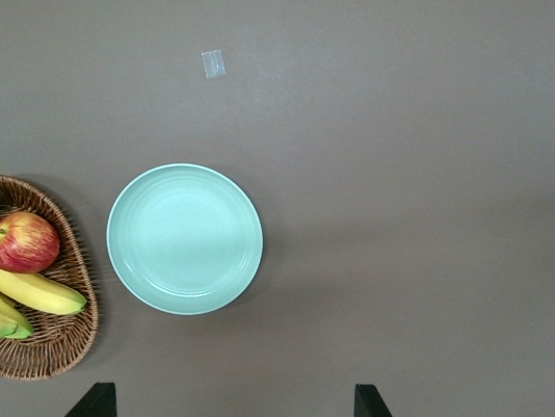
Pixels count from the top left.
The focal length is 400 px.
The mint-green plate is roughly 20 cm across.
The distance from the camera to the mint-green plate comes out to 53 cm.
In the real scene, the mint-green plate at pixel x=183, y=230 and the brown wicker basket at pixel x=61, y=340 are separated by 23 cm, point to point.
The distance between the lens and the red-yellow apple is 46 cm.
